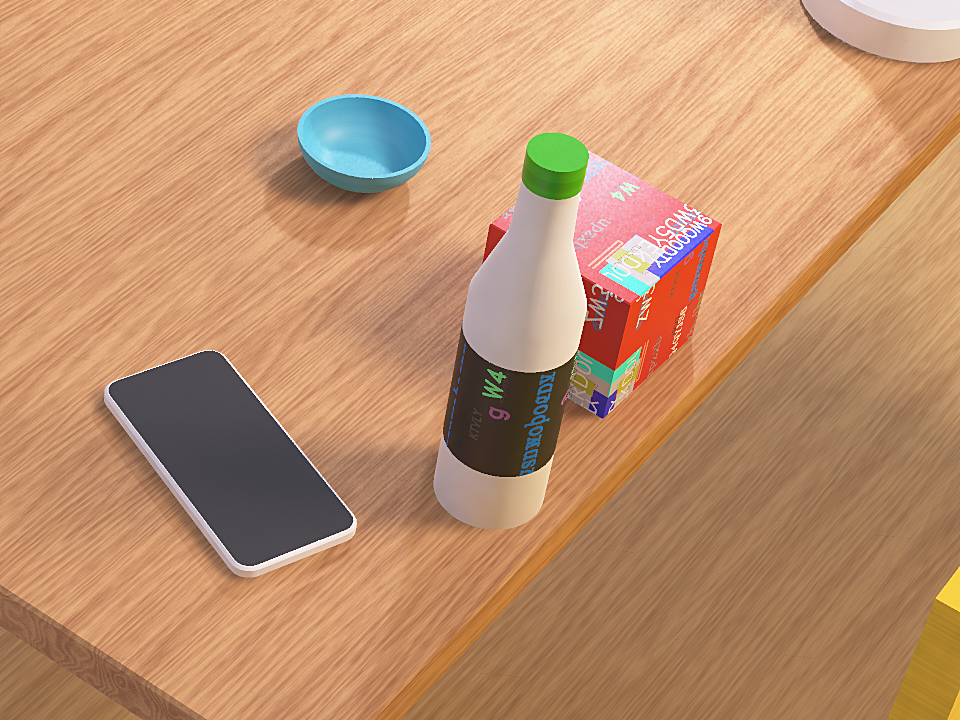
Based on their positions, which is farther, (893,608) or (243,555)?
(893,608)

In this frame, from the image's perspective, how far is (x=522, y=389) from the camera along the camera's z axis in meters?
1.253

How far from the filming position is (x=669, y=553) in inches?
95.69

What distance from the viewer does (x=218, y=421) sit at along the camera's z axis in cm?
134.1

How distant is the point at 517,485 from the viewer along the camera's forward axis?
1.303 metres

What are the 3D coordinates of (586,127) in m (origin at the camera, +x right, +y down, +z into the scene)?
(0.068, -0.147, 1.590)

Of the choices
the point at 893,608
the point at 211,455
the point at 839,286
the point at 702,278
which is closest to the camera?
the point at 211,455

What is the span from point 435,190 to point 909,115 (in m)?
0.339

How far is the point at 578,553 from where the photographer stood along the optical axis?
7.918ft

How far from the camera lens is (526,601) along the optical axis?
235.9 centimetres

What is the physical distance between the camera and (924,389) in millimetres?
2658

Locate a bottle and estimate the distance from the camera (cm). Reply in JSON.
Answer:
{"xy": [517, 349], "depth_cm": 123.5}

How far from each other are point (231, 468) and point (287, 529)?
51 mm

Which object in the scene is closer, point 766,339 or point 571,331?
point 571,331

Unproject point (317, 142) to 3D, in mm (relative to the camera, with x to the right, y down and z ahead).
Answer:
(-99, -132, 1526)

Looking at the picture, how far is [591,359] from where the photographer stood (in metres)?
1.377

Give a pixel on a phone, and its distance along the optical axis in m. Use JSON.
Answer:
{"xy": [230, 463], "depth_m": 1.320}

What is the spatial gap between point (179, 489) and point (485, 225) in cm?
29.8

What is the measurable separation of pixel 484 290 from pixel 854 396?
1.456 m
